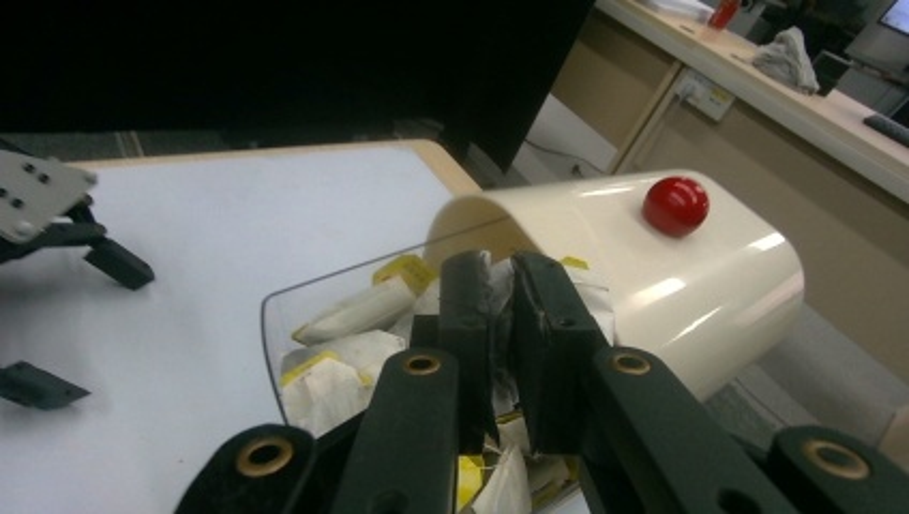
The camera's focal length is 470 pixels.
Please work out how wide the red knob at 676,202 is.
Answer: About 0.027 metres.
The yellow Lipton tag at 408,266 and the red knob at 676,202: distance?
Answer: About 0.120 metres.
